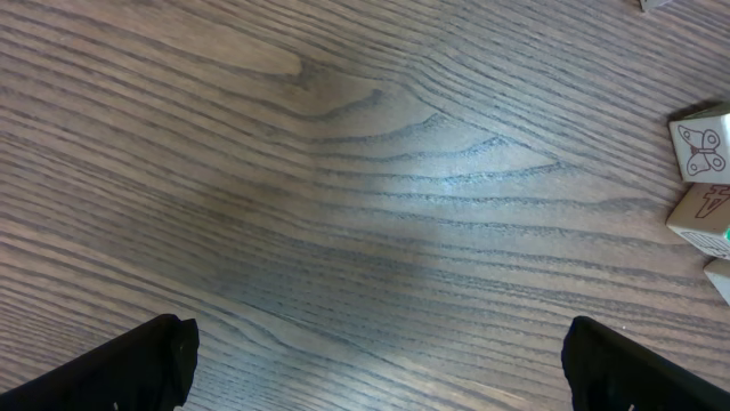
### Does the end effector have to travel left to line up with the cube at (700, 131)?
No.

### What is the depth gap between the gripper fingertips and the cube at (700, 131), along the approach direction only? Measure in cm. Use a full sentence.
Counting only the direction the gripper points, the cube at (700, 131) is ahead of the jaw tips by 9.0cm.

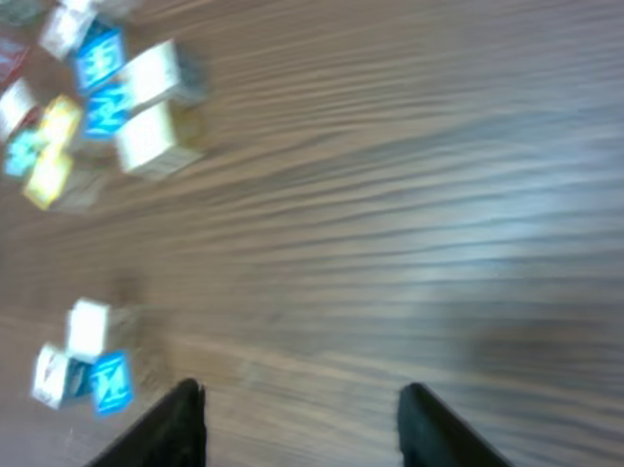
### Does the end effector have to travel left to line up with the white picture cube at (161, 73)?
Yes.

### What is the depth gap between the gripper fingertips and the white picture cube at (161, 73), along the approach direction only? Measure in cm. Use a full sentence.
Counting only the direction the gripper points, the white picture cube at (161, 73) is ahead of the jaw tips by 19.9cm.

